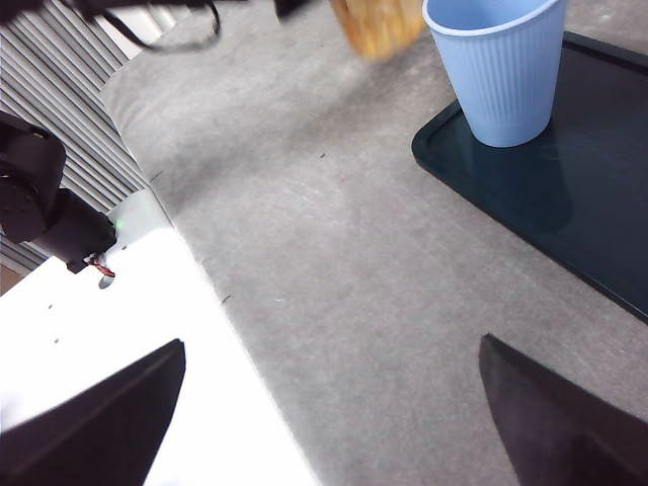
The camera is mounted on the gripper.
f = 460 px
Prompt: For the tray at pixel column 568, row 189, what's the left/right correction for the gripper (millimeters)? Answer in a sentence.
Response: The lateral shift required before the jaws line up with the tray at pixel column 568, row 189 is 155 mm right.

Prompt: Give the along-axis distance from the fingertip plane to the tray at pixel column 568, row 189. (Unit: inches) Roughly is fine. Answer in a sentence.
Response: Looking down the gripper's axis, the fingertips are behind the tray at pixel column 568, row 189 by 7 in.

